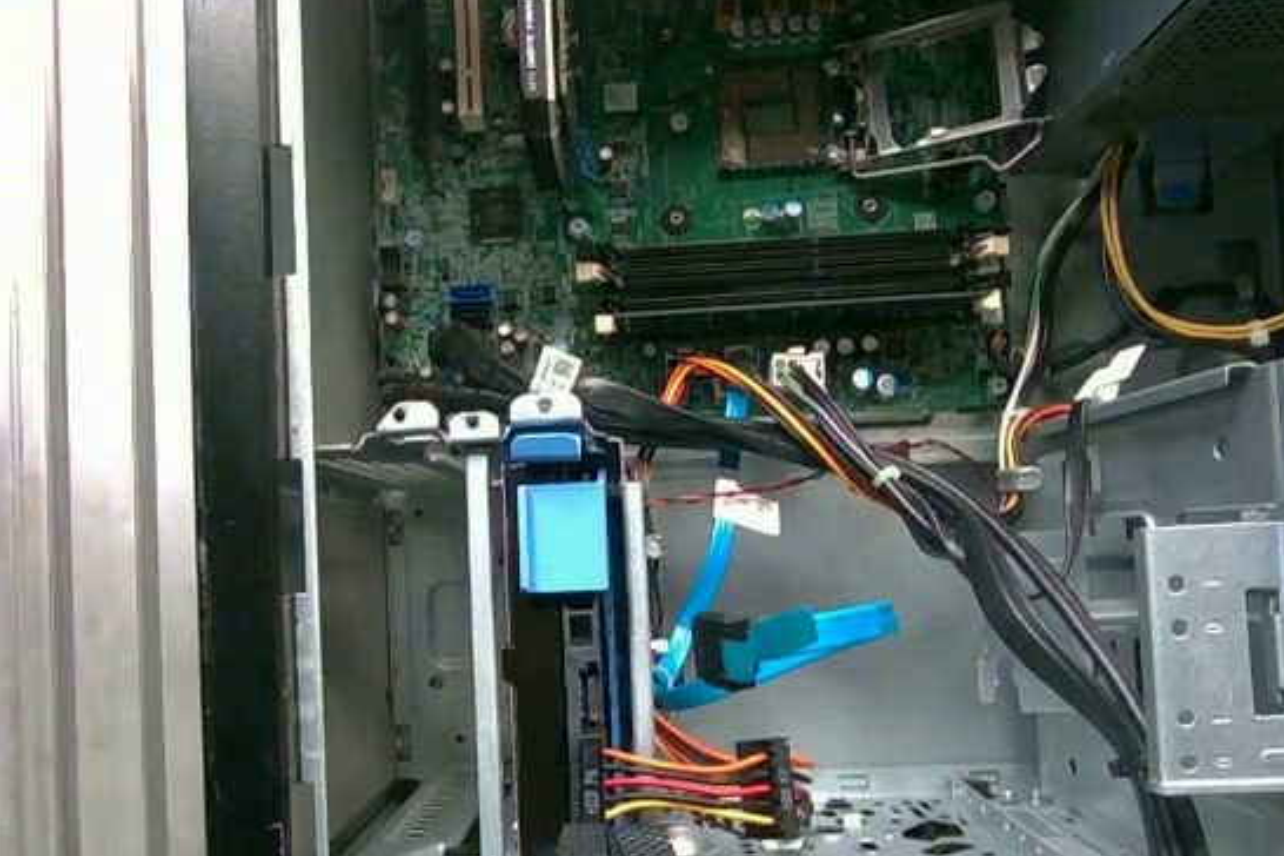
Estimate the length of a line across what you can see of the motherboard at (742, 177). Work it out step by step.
Actual span ≈ 24.3 cm
Endpoints: (377, 177), (1000, 177)
Apparent span = 1000 − 377 = 623 px
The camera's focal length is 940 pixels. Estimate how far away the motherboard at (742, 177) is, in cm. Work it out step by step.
Distance = focal length × actual span / apparent span = 940 × 24.3 / 623 = 36.7 cm
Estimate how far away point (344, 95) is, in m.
0.339
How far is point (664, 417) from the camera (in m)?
0.299
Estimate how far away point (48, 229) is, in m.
0.410
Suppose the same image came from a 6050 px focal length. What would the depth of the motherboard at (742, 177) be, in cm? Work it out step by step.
Distance = focal length × actual span / apparent span = 6050 × 24.3 / 623 = 236.0 cm
